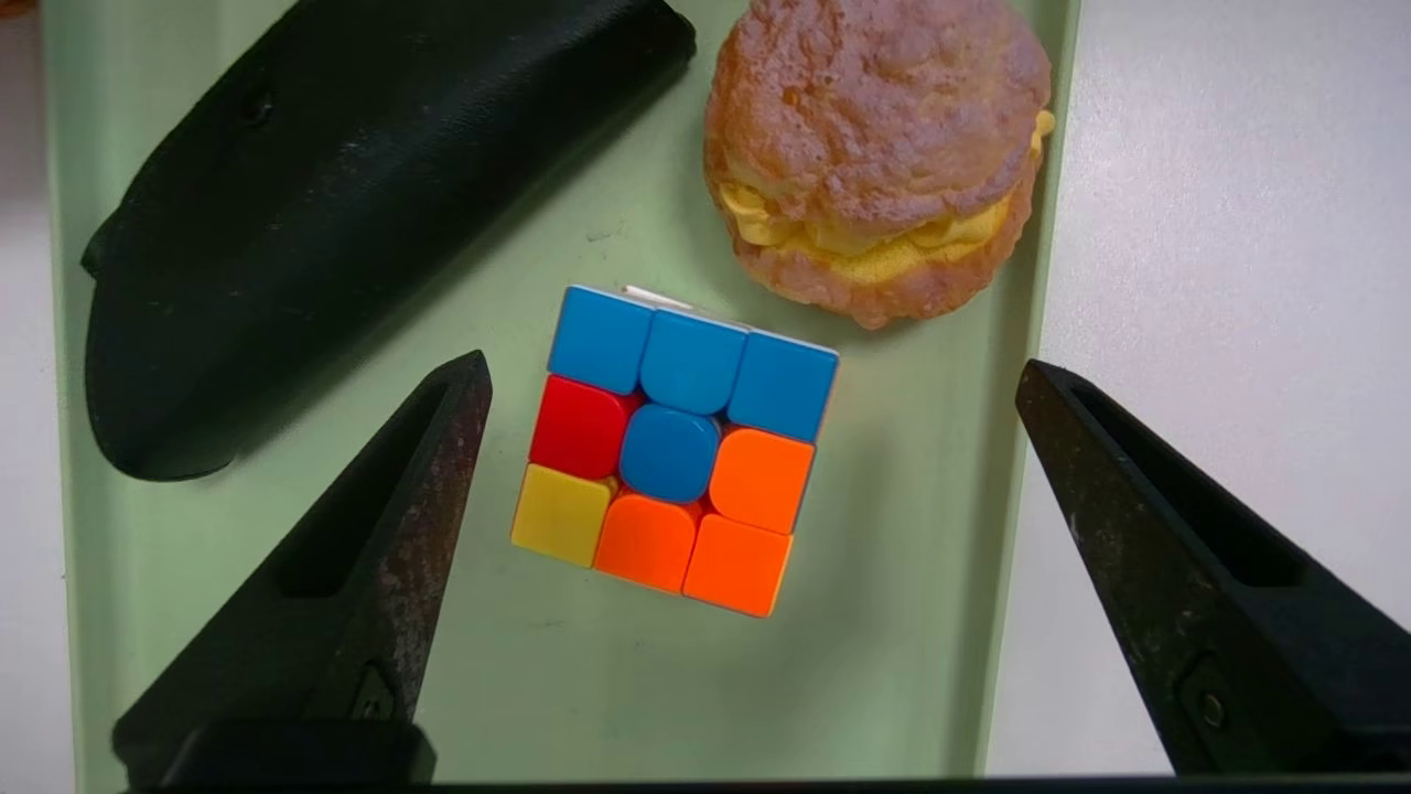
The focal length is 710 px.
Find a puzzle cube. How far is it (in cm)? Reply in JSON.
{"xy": [675, 447], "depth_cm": 14.1}
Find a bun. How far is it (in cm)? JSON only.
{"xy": [878, 154], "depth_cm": 12.9}
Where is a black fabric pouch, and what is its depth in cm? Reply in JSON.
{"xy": [330, 211], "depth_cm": 16.1}
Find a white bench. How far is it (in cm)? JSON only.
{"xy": [1213, 277], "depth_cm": 17.7}
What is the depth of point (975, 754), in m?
0.195
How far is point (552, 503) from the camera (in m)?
0.144
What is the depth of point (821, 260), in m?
0.151
